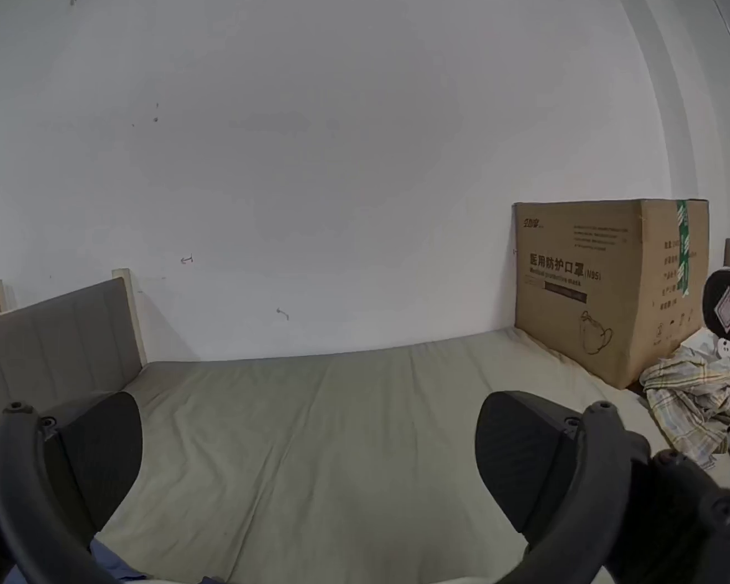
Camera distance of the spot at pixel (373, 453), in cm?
Around 61.8cm
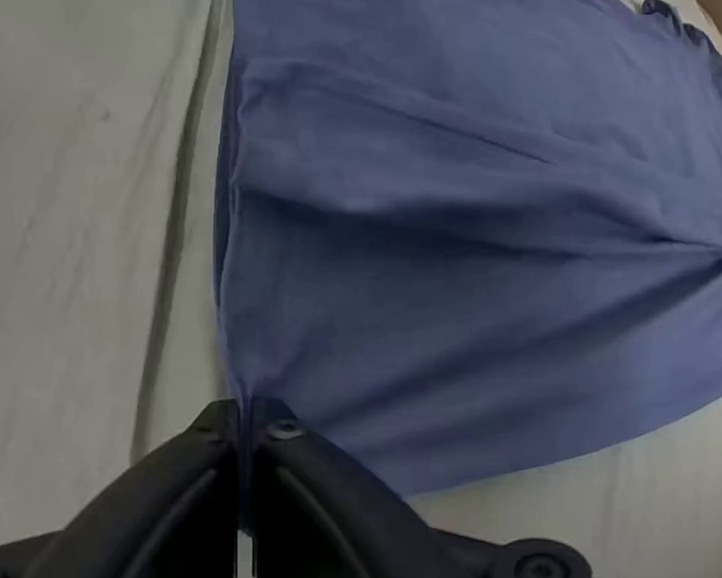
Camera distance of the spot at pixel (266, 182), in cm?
Around 15.1cm
